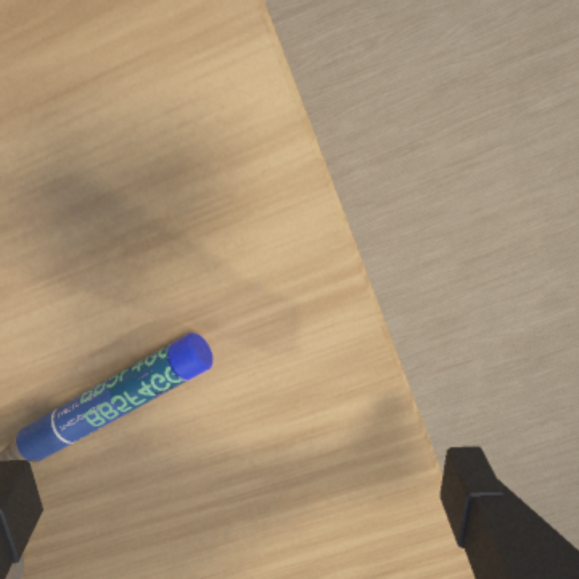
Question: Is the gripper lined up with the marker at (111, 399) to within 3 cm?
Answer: No

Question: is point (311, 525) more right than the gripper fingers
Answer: Yes

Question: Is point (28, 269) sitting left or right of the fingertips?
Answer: Left, I think.

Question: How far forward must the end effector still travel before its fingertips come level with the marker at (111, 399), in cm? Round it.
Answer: Estimated 3 cm.

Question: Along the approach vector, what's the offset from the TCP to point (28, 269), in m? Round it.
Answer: 0.04 m.

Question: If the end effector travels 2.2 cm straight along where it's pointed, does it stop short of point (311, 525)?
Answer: Yes

